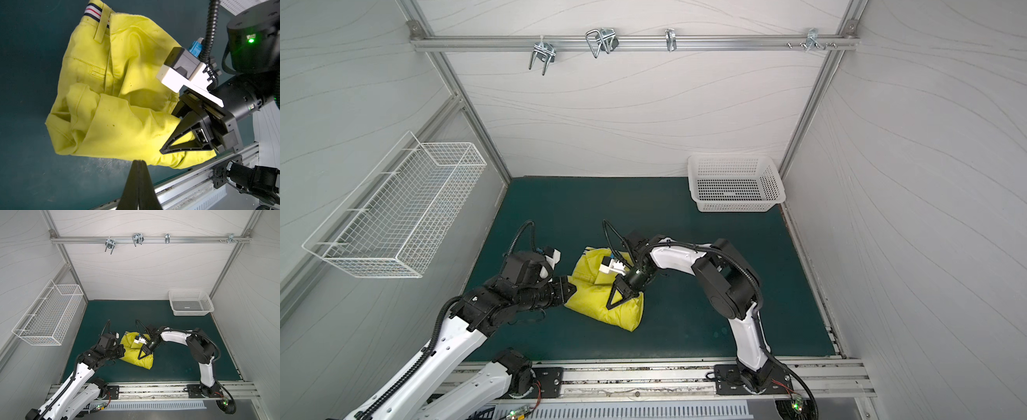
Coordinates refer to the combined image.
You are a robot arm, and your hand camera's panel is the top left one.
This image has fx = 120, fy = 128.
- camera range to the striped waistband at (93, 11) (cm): 15.6
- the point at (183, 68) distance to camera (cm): 13.0
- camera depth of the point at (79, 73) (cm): 14.5
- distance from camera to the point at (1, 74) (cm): 15.5
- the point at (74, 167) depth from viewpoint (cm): 20.0
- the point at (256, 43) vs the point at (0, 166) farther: point at (0, 166)
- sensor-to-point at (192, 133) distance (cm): 17.2
